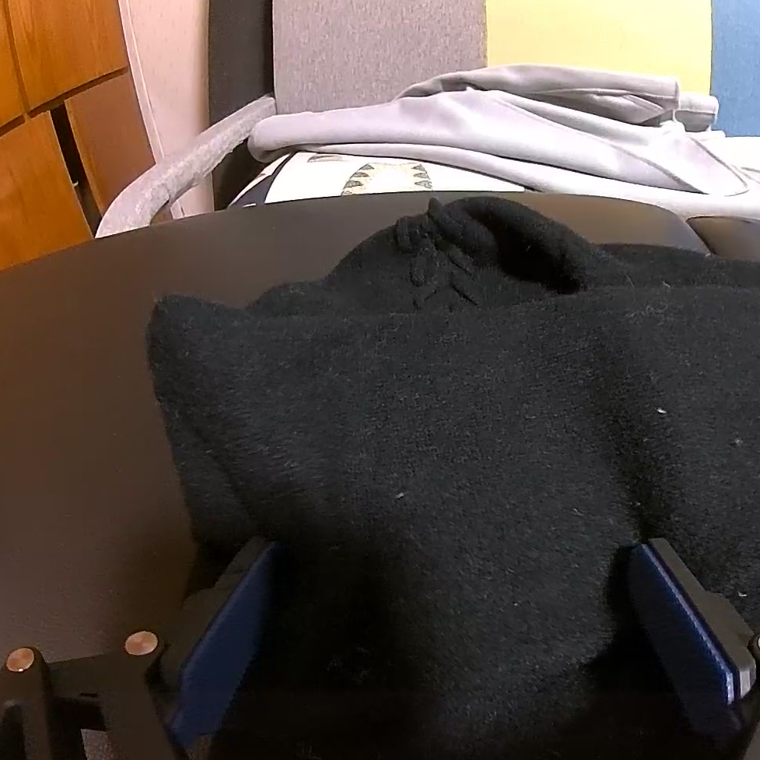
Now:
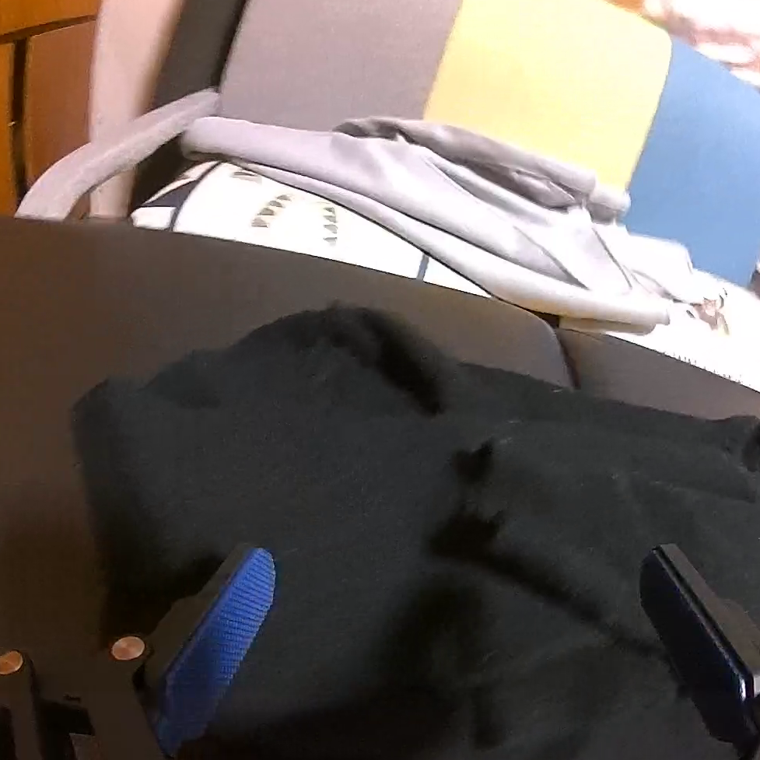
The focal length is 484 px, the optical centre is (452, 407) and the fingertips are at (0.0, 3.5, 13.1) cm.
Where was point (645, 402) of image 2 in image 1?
out of view
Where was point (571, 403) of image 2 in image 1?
[726, 269]
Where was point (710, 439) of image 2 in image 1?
out of view
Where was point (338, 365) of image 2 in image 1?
[450, 267]
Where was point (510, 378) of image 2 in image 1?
[652, 251]
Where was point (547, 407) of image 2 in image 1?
[701, 274]
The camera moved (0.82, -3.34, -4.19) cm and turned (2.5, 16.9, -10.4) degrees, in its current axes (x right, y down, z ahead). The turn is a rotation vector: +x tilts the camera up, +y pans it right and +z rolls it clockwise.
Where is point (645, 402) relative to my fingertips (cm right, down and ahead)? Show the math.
Same point in image 1: out of view, so can't triangulate
Estimated depth ≈ 32.9 cm
Right of the camera ≈ 13.9 cm
Down from the camera ≈ -0.4 cm
Offset = (right, down, depth) - fingertips = (13.9, -0.4, 32.9) - (0.0, 3.5, 13.1) = (13.9, -3.9, 19.8) cm
Would closing now pinch that exact spot? no
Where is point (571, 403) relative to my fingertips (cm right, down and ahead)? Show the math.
Same point in image 1: (726, 269)
Lens distortion: too large to triangulate
Estimated depth ≈ 26.0 cm
Right of the camera = (x - centre x) × depth / focal length = (571 - 452) × 26.0 / 484 = 6.4 cm
Down from the camera = (y - centre y) × depth / focal length = (403 - 407) × 26.0 / 484 = -0.2 cm
Offset = (right, down, depth) - fingertips = (6.4, -0.2, 26.0) - (0.0, 3.5, 13.1) = (6.4, -3.7, 12.9) cm
Would closing now pinch that exact spot? no
